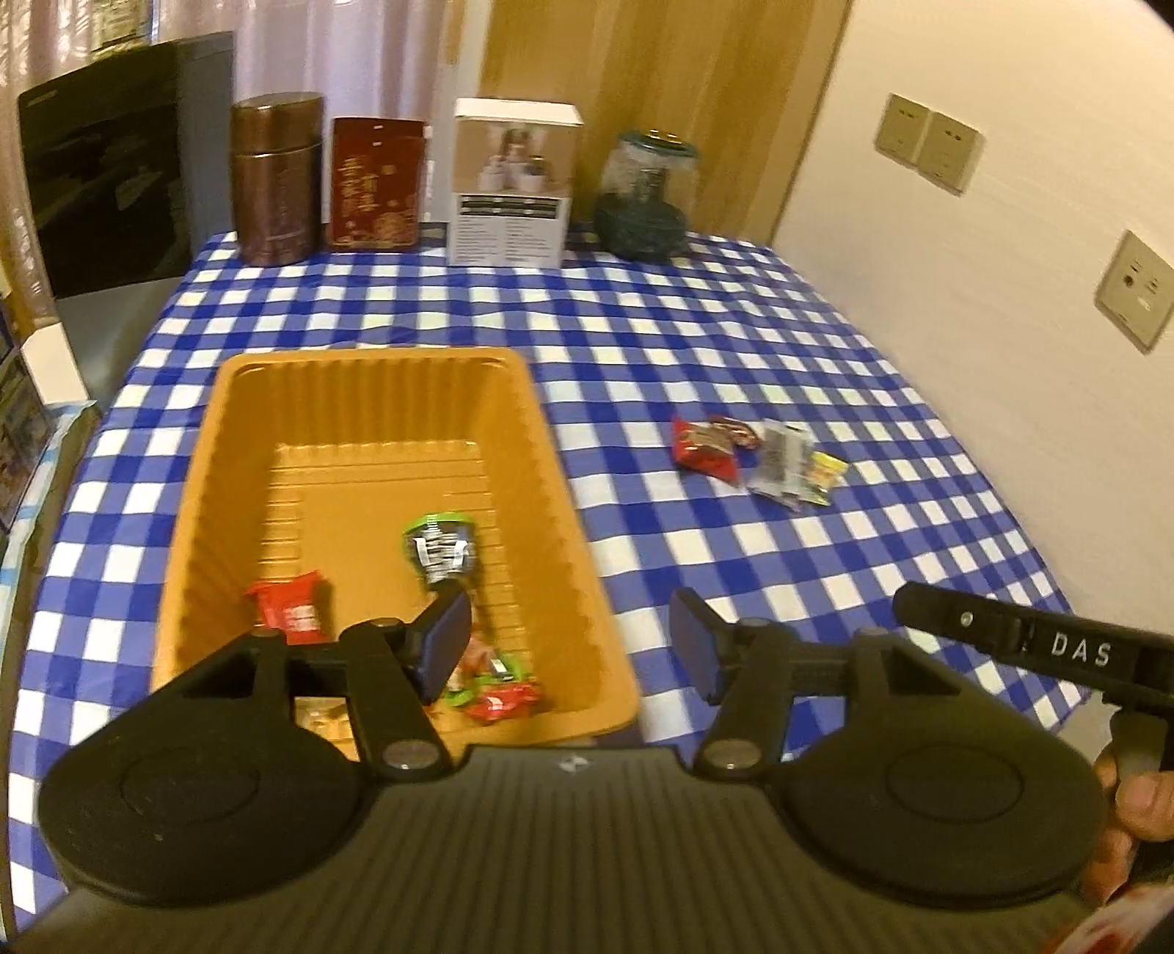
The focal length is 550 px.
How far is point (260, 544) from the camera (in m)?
0.300
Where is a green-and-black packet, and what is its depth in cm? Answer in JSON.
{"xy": [441, 547], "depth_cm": 31.1}
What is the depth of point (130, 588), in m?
0.253
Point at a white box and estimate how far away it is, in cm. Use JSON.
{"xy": [514, 191], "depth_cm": 54.5}
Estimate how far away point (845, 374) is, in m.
0.582
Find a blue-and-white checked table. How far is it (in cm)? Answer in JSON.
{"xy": [661, 346], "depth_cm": 54.6}
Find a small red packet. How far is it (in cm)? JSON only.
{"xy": [290, 606], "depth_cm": 25.3}
